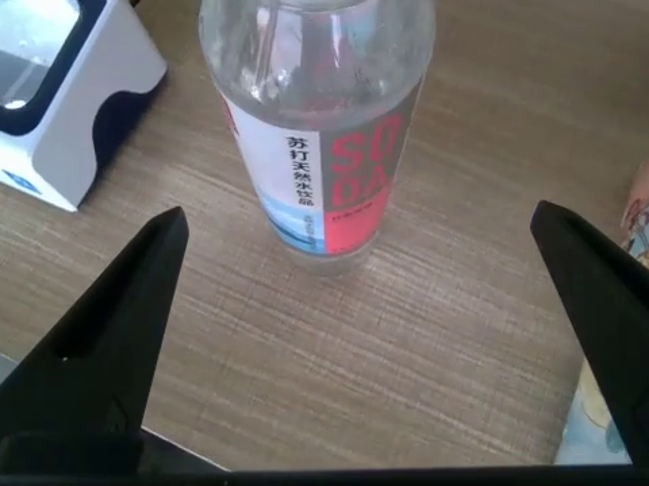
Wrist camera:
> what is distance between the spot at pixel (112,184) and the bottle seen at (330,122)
That's roughly 20.7 cm.
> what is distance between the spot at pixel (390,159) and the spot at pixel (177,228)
That's roughly 6.8 cm.
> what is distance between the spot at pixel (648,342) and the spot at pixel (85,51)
That's roughly 25.8 cm.
